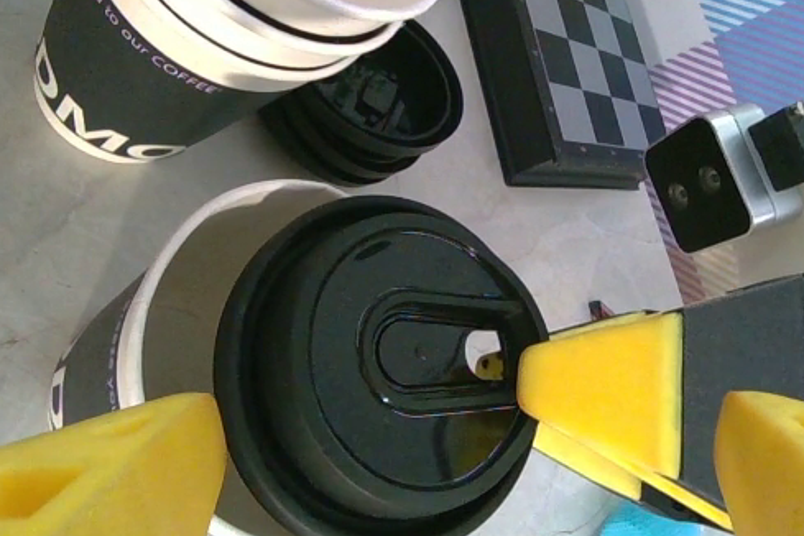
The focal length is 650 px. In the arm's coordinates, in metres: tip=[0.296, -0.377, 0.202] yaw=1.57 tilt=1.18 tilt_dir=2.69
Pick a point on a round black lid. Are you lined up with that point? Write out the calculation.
Round black lid: pixel (378, 355)
Going straight down, the gripper lands at: (262, 464)
Gap right in the picture ≈ 0.019 m
Gap up in the picture ≈ 0.023 m
Picture right, in the arm's axes = (cos(yaw), sin(yaw)) = (cos(1.57), sin(1.57)) = (0.001, 1.000)
Picture up, in the arm's axes = (-sin(yaw), cos(yaw)) = (-1.000, 0.001)
Move = gap right × picture right + gap up × picture up = 0.019 × (0.001, 1.000) + 0.023 × (-1.000, 0.001) = (-0.023, 0.019) m
New position = tip + move = (0.296, -0.377) + (-0.023, 0.019) = (0.273, -0.358) m
Distance to move = √((-0.023)² + 0.019²) = 0.030 m
Lined up (within 0.02 m)? 0.030 ≥ 0.02, so no
